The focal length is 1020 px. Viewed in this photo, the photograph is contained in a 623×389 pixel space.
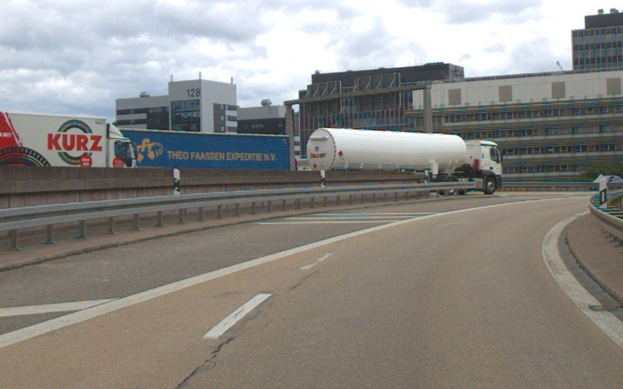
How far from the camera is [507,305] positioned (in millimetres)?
11473

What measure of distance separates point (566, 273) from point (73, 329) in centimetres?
811

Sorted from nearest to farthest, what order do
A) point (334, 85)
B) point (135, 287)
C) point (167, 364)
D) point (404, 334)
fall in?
point (167, 364), point (404, 334), point (135, 287), point (334, 85)

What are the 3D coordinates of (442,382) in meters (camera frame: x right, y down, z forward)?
(0.94, 1.29, 7.38)

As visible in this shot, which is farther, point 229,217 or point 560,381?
point 229,217

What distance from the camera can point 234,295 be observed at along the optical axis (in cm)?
1208

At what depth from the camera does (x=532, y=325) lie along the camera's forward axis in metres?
10.1

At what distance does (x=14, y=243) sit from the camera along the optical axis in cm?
1654

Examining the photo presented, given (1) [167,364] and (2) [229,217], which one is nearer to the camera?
(1) [167,364]

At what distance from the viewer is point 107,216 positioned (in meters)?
19.2

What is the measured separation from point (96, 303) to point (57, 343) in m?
2.46

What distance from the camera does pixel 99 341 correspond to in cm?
895

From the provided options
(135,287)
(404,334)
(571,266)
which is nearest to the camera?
(404,334)

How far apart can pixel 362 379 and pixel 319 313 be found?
3.29 meters

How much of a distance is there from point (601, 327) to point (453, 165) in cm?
5071

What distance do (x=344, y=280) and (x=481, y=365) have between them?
5.84 metres

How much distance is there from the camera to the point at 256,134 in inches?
2669

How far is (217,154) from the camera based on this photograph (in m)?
65.6

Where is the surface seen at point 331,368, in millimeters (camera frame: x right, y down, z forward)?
(159, 1257, 7828)

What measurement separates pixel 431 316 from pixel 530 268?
216 inches

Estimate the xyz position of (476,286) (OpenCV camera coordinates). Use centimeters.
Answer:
(216, 114, 1332)

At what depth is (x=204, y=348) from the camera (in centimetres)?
866

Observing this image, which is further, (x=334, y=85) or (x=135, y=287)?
(x=334, y=85)
